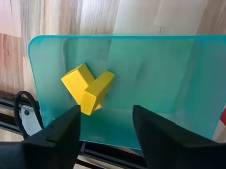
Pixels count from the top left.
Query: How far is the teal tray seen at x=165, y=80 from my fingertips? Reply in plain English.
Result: From the end effector fingertips to the teal tray seen at x=165, y=80 it is 0.134 meters.
